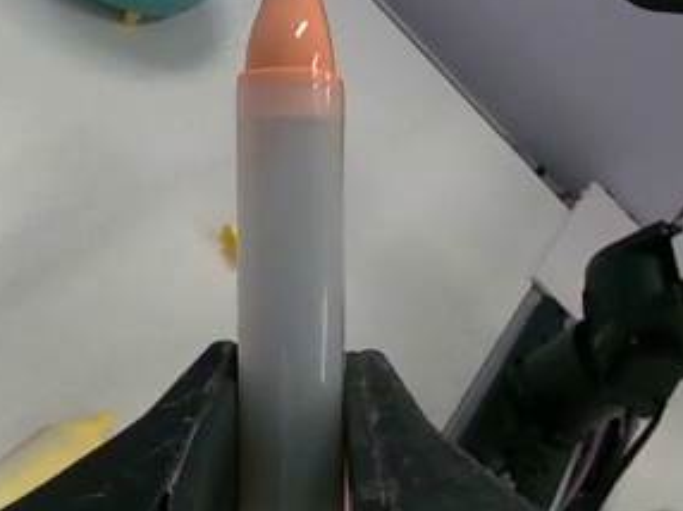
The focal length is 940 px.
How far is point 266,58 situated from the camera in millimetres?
125

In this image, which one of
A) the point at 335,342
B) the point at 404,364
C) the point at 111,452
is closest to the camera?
the point at 111,452

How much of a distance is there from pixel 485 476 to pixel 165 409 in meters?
0.039

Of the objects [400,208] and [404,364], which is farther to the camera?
[400,208]

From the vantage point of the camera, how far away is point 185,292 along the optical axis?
19.66 inches

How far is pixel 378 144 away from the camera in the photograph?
27.09 inches

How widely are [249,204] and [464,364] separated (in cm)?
50.0

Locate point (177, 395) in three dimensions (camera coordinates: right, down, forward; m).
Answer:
(-0.021, 0.018, 0.117)

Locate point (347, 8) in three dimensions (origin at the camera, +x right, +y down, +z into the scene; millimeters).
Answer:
(5, -203, 770)

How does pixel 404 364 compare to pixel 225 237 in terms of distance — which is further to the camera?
pixel 404 364

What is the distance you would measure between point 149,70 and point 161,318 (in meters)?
0.179

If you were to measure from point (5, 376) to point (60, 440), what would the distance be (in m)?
0.039

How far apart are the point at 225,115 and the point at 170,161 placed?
0.224 ft

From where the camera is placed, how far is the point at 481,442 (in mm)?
564

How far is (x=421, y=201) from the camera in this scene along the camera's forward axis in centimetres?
68.2

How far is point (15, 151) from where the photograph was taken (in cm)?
48.1

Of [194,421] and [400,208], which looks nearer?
[194,421]

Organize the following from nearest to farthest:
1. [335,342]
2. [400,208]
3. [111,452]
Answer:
[111,452] < [335,342] < [400,208]

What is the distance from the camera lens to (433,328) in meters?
0.611

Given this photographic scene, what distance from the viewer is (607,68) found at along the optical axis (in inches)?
31.65

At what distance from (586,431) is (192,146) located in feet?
0.989

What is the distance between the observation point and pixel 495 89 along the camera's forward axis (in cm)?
85.5

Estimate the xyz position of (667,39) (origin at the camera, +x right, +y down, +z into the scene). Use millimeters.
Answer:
(269, -178, 772)
